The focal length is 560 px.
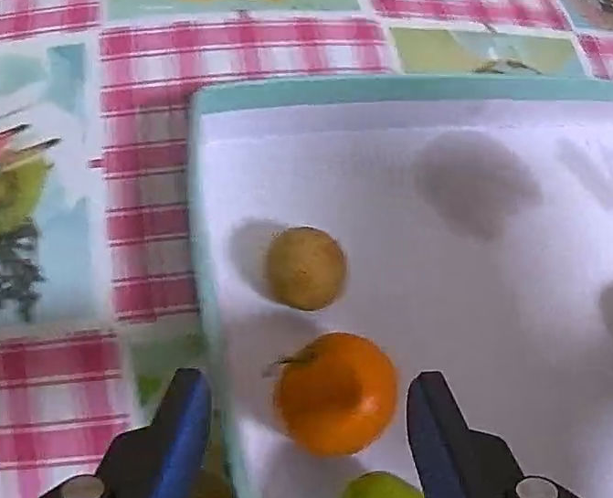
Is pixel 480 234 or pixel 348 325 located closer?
pixel 348 325

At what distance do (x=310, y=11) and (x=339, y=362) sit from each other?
15.9cm

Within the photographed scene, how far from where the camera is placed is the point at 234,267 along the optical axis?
18.3cm

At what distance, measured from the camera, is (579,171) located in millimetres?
234

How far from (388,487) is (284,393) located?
0.126 ft

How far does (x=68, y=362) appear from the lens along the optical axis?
164 millimetres

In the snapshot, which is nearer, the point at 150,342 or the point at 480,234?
the point at 150,342

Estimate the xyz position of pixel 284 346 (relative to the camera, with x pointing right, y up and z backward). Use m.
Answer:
(-0.007, -0.031, -0.177)

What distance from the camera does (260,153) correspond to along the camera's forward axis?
201 mm

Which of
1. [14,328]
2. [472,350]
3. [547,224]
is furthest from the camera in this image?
[547,224]

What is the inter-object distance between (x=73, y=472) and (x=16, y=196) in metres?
0.097

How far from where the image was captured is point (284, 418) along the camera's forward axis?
14.9 cm

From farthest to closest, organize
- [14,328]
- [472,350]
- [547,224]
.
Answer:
[547,224]
[472,350]
[14,328]

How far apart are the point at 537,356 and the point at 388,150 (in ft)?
0.320

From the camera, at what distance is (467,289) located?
0.652 feet

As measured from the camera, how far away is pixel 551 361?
0.195m

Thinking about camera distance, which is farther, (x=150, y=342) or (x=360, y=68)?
(x=360, y=68)

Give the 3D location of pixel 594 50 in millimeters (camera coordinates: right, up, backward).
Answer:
(160, 109, -269)

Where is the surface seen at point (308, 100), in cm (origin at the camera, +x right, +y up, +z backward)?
(0.1, 5.2, -19.4)

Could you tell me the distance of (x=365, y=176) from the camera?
0.681ft

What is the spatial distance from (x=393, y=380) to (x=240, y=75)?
13.2 cm

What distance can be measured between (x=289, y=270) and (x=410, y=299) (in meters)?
0.050

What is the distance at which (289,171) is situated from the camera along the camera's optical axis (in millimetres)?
201
